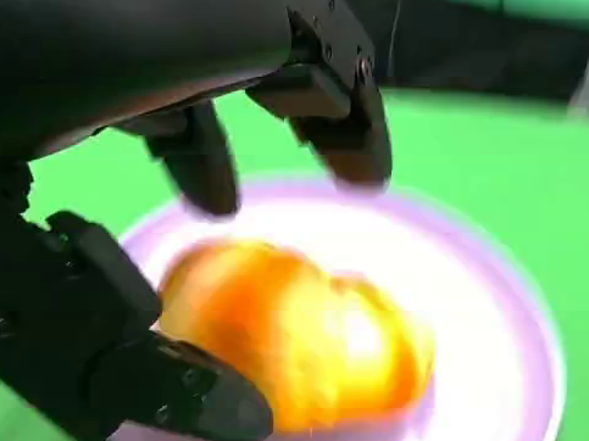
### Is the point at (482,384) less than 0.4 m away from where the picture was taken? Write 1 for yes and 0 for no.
1

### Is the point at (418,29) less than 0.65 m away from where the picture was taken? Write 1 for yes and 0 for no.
0

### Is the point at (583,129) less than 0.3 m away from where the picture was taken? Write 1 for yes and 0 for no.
0

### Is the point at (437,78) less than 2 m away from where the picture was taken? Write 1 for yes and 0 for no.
1

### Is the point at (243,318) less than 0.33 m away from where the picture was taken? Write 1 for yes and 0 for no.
1

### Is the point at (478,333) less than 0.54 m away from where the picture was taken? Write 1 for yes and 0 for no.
1

